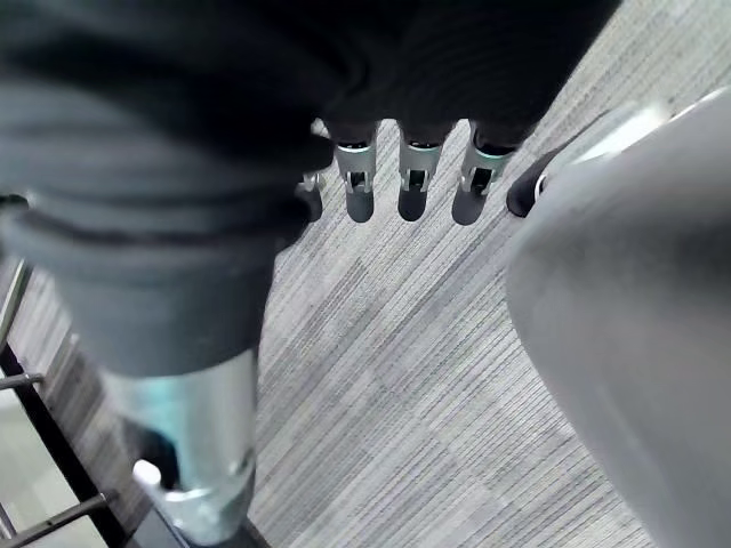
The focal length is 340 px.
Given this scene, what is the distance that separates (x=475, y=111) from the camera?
8.8 cm

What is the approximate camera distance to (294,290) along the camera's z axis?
71.1 centimetres

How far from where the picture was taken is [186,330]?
0.064m

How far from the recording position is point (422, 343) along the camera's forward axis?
61.2cm

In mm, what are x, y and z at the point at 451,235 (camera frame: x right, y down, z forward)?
(162, -87, 583)

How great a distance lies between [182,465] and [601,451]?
16.6cm

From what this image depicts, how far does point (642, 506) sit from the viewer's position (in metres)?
0.133

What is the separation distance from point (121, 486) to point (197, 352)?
118.3 centimetres

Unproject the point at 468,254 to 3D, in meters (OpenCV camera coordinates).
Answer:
(0.188, -0.056, 0.574)

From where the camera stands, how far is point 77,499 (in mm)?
964

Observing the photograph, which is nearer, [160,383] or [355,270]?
[160,383]

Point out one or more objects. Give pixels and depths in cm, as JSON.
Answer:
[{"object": "dark ribbed cover", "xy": [171, 150], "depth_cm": 4.7}, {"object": "floor", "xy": [401, 377], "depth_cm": 62.9}]

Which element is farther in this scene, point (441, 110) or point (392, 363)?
point (392, 363)

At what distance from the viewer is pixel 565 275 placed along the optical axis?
0.165 meters

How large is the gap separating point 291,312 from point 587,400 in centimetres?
61.2

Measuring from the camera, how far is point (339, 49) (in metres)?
0.052

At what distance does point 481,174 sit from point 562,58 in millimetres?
67

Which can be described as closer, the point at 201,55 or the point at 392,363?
the point at 201,55
